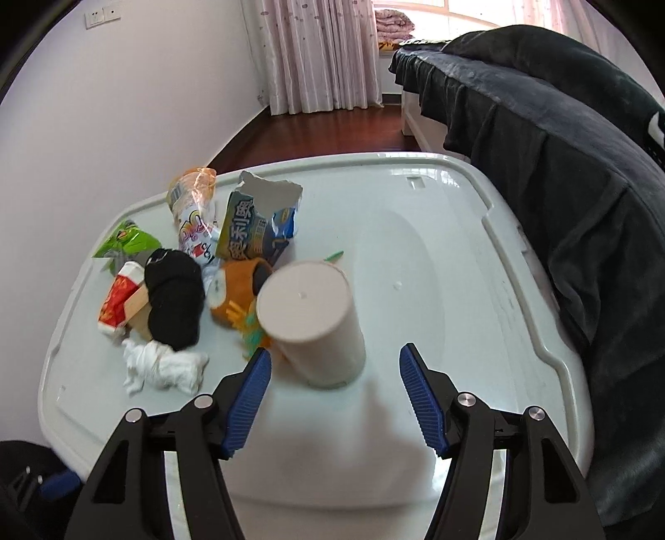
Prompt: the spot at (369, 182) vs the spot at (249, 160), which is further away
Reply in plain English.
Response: The spot at (249, 160) is further away.

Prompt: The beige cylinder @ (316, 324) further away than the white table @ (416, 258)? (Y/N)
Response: N

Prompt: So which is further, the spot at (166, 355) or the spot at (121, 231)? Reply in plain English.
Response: The spot at (121, 231) sits farther back.

